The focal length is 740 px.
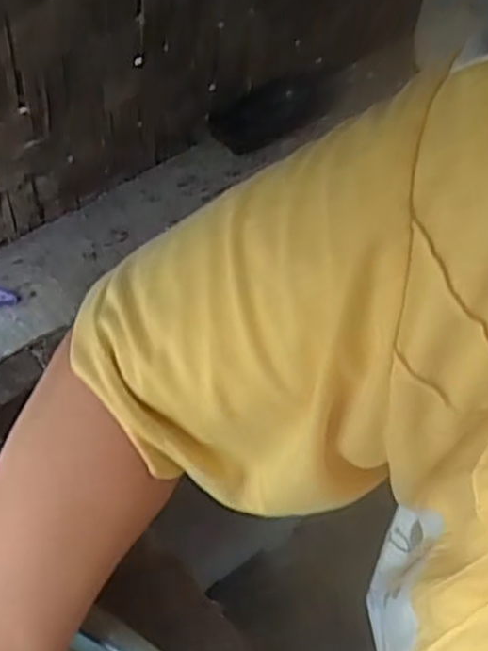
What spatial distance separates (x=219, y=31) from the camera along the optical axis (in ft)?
2.15

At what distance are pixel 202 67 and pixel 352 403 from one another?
0.50 metres

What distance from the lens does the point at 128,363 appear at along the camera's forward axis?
0.911ft

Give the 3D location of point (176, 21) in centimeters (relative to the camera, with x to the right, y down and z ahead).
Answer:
(-5.3, -23.0, 60.9)

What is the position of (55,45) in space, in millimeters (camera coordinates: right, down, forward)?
(-132, -191, 546)

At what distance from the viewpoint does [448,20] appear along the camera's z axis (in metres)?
0.74

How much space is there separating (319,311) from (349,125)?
0.199 feet

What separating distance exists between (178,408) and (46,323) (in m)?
0.32

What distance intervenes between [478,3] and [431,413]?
23.53 inches

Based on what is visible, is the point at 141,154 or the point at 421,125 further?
the point at 141,154

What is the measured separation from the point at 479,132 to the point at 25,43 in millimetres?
420

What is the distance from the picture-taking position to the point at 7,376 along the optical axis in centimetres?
43.5

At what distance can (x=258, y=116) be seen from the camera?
718mm

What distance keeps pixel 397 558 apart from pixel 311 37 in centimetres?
54.9

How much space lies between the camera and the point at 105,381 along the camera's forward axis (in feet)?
0.92

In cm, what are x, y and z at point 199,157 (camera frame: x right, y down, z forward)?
(-4.1, -14.8, 69.8)

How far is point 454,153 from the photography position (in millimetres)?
196

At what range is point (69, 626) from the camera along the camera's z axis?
30.9 centimetres

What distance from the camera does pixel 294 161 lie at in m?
0.25
